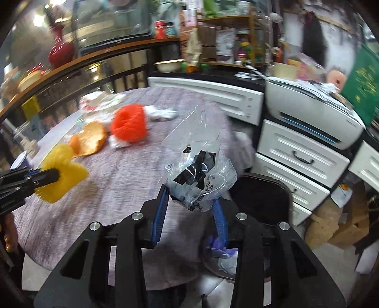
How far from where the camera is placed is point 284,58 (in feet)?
1.802

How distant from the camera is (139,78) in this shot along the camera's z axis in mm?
1423

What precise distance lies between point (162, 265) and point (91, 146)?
0.277 m

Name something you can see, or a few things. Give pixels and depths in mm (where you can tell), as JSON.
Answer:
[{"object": "black chair seat", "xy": [261, 196], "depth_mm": 431}, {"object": "printer", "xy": [308, 104], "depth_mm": 338}, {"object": "crumpled clear plastic bag", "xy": [199, 175]}]

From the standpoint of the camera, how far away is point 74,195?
0.188 meters

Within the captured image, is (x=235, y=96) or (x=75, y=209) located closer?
(x=75, y=209)

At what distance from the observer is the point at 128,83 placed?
4.455ft

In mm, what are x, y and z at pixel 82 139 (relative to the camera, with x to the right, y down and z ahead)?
(-245, -31, 262)

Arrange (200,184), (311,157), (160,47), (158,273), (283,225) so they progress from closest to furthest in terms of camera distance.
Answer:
(283,225), (200,184), (158,273), (311,157), (160,47)

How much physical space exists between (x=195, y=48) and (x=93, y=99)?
1.855ft

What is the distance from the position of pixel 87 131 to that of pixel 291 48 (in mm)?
961

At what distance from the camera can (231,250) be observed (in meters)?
0.430

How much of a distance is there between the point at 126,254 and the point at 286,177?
713 millimetres

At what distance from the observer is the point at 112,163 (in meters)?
0.246

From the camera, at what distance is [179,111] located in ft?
1.274

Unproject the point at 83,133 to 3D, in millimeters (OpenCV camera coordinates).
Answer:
(-250, -48, 273)

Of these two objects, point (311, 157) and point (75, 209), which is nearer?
point (75, 209)

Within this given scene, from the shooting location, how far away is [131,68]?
1.303 metres
